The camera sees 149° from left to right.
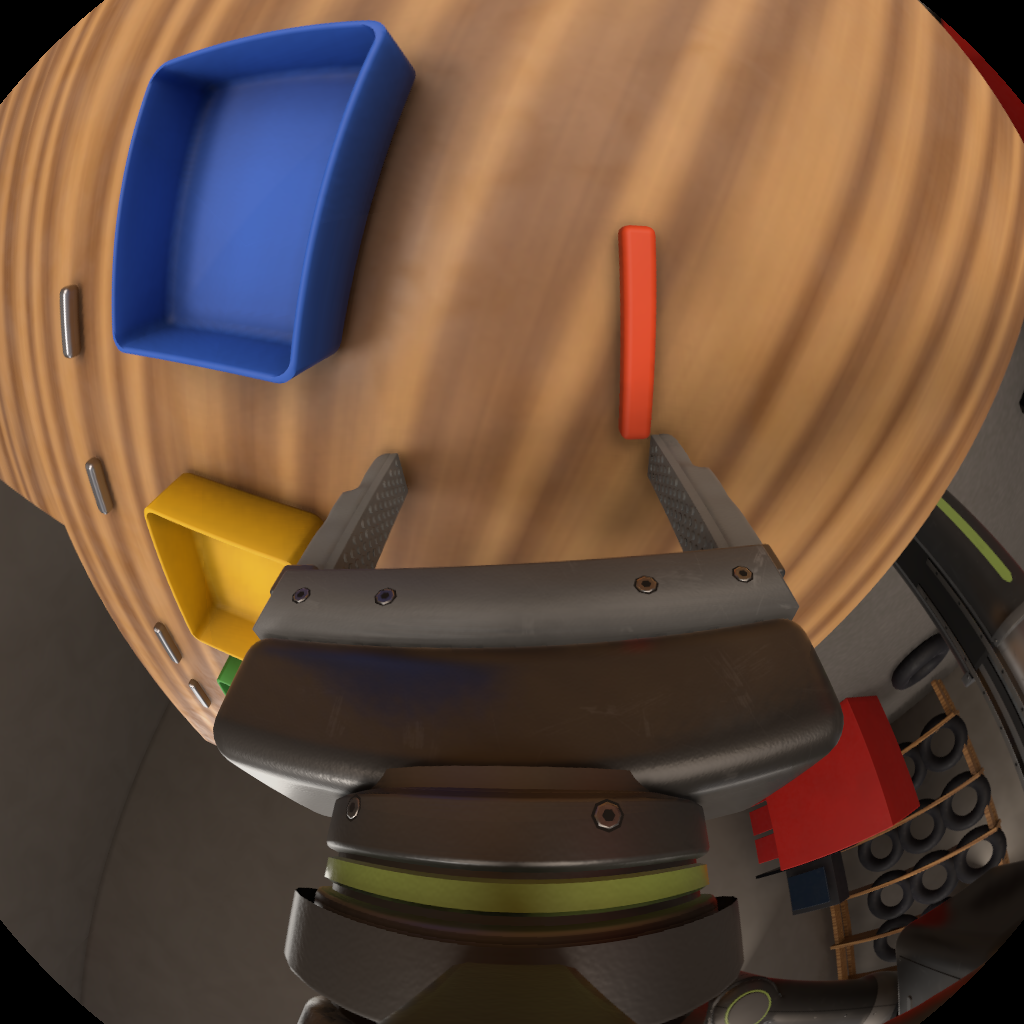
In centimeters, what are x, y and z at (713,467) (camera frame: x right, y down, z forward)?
(9.0, -2.0, 16.0)

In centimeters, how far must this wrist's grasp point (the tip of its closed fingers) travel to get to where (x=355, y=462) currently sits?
7.5

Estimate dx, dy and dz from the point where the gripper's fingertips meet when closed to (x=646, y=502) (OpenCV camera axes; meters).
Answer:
(0.056, 0.016, 0.009)

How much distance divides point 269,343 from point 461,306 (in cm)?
7.7

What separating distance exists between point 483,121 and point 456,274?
59 mm

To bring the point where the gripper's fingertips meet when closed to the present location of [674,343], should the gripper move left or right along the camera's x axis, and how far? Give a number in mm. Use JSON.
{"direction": "right", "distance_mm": 56}

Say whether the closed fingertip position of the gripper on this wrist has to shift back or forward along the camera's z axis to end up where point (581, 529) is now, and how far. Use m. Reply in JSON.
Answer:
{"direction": "forward", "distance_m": 0.019}

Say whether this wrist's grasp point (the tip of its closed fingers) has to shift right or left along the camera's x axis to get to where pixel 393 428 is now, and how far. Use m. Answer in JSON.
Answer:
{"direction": "left", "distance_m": 0.054}

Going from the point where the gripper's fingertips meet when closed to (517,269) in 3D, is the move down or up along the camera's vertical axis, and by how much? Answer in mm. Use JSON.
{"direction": "up", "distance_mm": 63}

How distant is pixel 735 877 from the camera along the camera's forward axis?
8.656ft

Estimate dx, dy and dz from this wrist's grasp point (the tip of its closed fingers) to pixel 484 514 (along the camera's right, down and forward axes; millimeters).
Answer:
(-18, 22, 16)

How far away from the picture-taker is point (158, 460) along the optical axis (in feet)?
0.54

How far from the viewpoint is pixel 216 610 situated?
22.6cm

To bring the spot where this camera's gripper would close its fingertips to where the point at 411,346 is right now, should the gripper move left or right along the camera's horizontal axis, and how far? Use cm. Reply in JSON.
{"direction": "left", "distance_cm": 4.3}

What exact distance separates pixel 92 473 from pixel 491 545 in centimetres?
28.0

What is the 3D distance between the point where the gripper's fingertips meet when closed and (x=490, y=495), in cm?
2.2

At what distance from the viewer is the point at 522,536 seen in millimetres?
186

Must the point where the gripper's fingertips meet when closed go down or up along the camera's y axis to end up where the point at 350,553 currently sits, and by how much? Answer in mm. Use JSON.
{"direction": "down", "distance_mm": 33}

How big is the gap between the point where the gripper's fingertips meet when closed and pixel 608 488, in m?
0.04

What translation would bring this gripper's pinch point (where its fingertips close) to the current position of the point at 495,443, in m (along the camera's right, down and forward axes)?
(-0.012, -0.007, -0.004)
